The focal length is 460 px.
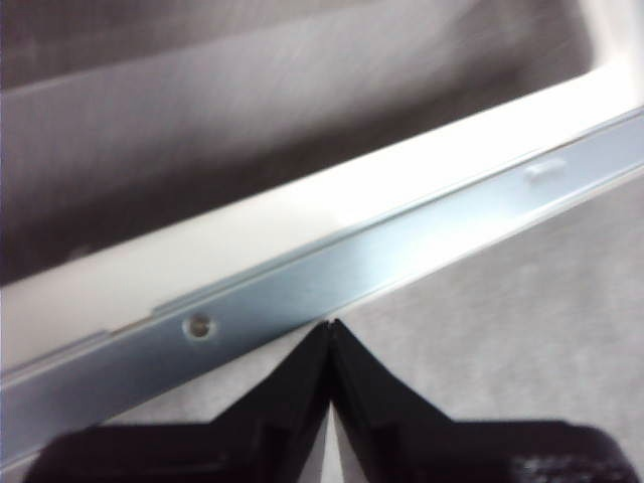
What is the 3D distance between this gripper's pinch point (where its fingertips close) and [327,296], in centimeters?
2.1

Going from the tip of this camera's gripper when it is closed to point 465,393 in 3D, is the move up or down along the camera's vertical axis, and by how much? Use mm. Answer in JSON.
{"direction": "down", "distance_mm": 37}

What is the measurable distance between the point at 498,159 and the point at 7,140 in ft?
0.55

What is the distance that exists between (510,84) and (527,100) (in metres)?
0.05

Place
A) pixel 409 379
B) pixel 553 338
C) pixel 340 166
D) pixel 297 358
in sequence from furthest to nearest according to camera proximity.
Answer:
pixel 553 338 → pixel 409 379 → pixel 340 166 → pixel 297 358

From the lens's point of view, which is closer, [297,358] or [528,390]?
[297,358]

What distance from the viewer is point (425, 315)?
0.20 m

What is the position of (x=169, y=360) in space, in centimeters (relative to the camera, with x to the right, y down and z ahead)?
(-4.4, 3.2, 12.5)

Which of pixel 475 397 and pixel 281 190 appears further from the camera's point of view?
pixel 475 397

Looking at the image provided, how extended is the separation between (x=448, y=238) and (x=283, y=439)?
0.331 ft

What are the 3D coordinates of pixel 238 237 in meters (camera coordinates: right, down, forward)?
(-0.026, -0.001, 0.133)

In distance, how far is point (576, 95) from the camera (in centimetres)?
17.6

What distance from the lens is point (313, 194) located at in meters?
0.14

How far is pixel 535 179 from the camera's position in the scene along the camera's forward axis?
0.17 meters

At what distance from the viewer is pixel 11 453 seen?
0.376ft

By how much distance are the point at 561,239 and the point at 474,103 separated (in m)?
0.08

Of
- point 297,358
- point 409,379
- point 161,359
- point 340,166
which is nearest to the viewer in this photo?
point 297,358

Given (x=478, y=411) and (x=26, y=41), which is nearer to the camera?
(x=26, y=41)

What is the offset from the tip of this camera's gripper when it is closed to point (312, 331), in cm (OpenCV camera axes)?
(-0.6, -0.6, -0.3)

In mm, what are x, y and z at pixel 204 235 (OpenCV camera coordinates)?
(-36, -2, 131)

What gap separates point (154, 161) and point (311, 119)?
0.06 metres

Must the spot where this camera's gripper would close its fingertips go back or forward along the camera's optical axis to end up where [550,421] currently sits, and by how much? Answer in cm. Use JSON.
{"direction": "back", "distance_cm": 6.6}

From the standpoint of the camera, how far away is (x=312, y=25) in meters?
0.18

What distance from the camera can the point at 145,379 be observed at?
0.12 metres

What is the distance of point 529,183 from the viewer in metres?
0.16

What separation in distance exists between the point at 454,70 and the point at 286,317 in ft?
0.46

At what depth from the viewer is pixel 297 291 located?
0.14m
